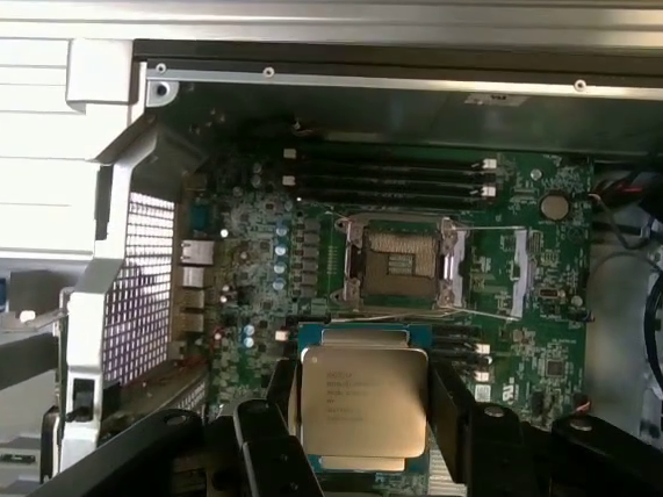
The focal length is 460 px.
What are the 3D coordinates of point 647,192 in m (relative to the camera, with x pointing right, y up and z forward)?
(0.242, 0.043, 0.350)

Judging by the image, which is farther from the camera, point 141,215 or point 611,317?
point 611,317

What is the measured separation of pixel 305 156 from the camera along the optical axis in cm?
34.9

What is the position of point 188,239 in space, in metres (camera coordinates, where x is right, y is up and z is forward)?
(-0.107, 0.007, 0.342)

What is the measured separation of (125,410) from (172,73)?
17.4 centimetres

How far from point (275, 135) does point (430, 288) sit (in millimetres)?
165

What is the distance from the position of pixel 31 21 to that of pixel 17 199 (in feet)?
0.512

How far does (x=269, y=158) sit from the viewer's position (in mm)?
356

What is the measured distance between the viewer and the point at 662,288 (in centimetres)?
29.9

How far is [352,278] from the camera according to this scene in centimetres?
35.3

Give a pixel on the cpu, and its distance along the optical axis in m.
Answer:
(364, 408), 0.137 m

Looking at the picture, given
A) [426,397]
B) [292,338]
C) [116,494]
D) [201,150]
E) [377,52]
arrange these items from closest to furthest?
[116,494] < [426,397] < [377,52] < [201,150] < [292,338]

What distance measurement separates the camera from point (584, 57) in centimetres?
20.3

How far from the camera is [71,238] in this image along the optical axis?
385mm

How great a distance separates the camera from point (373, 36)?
37.2 centimetres

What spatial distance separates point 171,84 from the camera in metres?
0.211

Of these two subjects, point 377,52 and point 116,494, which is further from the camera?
point 377,52

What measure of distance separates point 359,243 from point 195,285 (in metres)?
0.126
